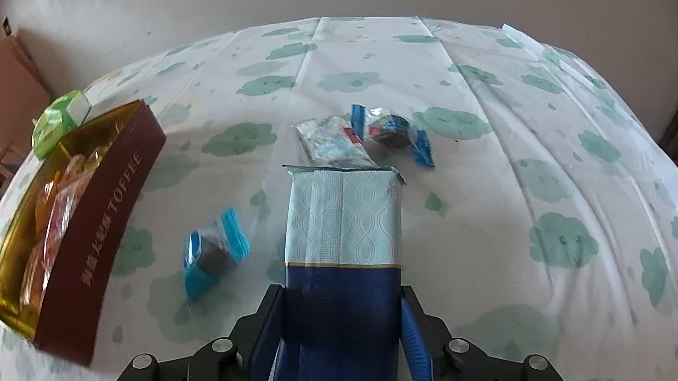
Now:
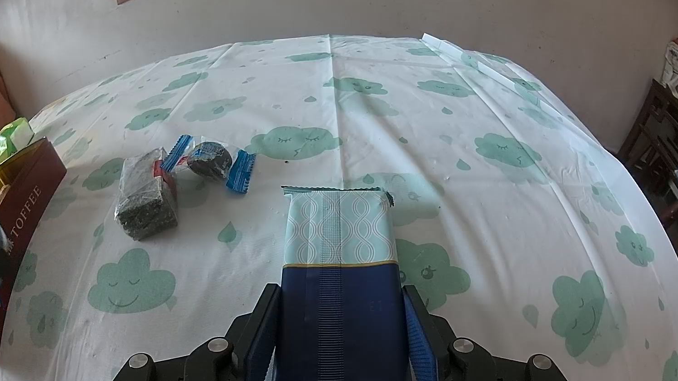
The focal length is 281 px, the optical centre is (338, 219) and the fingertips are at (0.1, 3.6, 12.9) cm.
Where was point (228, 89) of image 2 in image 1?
[352, 63]
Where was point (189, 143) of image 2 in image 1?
[366, 114]
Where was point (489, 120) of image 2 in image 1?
[582, 117]
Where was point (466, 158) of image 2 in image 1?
[578, 152]
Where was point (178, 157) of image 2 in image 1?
[364, 127]
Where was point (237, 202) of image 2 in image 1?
[428, 175]
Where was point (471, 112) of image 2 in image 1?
[568, 109]
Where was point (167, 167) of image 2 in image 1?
[360, 135]
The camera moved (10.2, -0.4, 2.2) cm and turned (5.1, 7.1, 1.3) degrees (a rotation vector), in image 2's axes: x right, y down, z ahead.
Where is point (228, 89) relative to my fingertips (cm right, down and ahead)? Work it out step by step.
In image 1: (352, 63)
Lens distortion: too large to triangulate
Depth ≈ 27.8 cm
Right of the camera ≈ -12.6 cm
Down from the camera ≈ -14.8 cm
Offset = (right, down, depth) − fingertips = (-12.6, -14.8, 27.8) − (0.1, 3.6, 12.9) = (-12.7, -18.4, 14.9) cm
Is that point where the fingertips would close? no
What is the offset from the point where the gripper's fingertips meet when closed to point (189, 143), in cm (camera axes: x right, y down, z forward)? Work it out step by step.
In image 1: (366, 114)
Lens distortion: too large to triangulate
Depth ≈ 17.6 cm
Right of the camera ≈ -10.7 cm
Down from the camera ≈ -5.4 cm
Offset = (right, down, depth) − fingertips = (-10.7, -5.4, 17.6) − (0.1, 3.6, 12.9) = (-10.8, -9.0, 4.7) cm
Is that point where the fingertips would close? no
